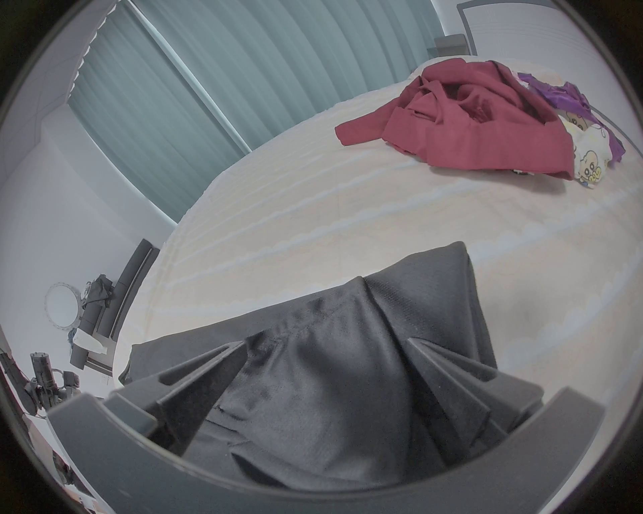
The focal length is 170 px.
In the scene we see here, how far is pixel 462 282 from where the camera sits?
7.6 cm

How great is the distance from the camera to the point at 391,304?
0.103 metres

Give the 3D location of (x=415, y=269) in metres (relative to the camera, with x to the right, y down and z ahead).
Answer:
(0.058, 0.007, 0.098)

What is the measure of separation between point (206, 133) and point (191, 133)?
6.46 inches

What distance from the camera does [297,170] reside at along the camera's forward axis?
13.86 inches

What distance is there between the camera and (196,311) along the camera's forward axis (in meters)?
0.232

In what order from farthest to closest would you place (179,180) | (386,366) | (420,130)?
(179,180) > (420,130) > (386,366)

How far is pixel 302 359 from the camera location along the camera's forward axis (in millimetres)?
111

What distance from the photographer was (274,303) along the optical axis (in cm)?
16.7

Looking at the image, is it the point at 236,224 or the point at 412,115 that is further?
the point at 236,224

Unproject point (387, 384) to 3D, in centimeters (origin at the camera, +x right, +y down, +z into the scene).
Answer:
(3.5, 6.7, 7.6)

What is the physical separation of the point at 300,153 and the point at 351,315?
46.3cm

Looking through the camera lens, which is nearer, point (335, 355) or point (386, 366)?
point (386, 366)

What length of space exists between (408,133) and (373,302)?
0.742ft

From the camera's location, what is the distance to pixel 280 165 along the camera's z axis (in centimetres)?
44.4

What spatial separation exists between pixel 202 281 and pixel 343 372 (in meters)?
0.293

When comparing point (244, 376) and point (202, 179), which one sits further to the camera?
point (202, 179)

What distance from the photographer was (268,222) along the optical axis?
0.271 meters

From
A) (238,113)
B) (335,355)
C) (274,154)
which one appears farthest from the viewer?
(238,113)

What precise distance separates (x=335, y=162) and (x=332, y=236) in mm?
187

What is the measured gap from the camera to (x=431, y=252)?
99 millimetres

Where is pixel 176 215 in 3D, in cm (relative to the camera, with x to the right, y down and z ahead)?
(-192.4, -55.5, 186.2)

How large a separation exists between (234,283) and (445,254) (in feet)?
0.768
